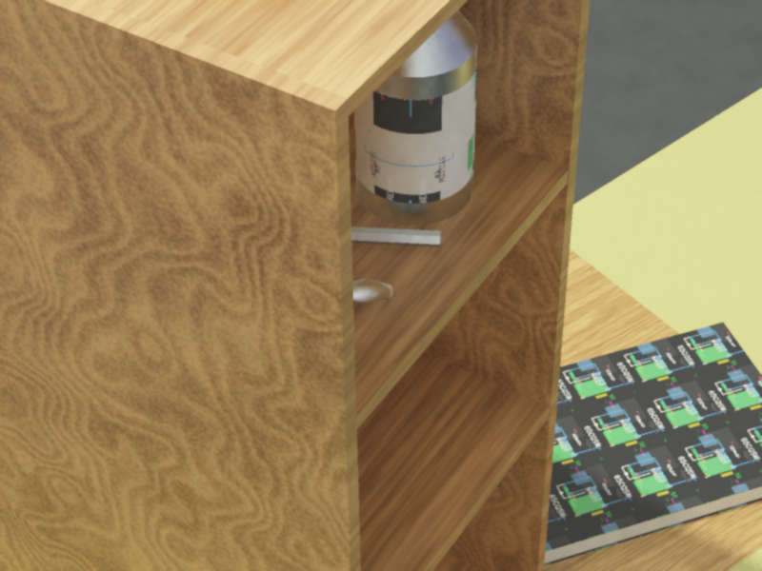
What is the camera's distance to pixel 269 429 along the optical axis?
89.6cm

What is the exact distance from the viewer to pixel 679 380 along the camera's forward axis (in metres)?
1.391

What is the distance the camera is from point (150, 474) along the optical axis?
38.75 inches

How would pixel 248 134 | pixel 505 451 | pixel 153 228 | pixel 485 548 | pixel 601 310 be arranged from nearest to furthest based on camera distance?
pixel 248 134 → pixel 153 228 → pixel 505 451 → pixel 485 548 → pixel 601 310

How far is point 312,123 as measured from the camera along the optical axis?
744mm

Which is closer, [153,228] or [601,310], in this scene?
[153,228]

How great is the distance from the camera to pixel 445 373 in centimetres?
114.8

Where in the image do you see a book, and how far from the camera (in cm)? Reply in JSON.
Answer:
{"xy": [653, 440], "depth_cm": 134.7}

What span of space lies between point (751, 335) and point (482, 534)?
329mm

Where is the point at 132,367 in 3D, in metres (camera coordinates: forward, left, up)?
(0.929, 0.125, -0.042)

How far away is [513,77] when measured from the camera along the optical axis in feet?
3.214

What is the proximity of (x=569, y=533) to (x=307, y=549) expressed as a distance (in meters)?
0.382

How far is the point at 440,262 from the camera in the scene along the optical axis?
0.945 meters

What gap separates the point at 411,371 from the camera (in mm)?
1149

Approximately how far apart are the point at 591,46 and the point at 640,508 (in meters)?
1.669

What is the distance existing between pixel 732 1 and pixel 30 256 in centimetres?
221.7

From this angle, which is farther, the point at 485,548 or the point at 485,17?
the point at 485,548

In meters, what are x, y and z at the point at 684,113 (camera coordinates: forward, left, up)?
(2.747, -0.453, 0.257)
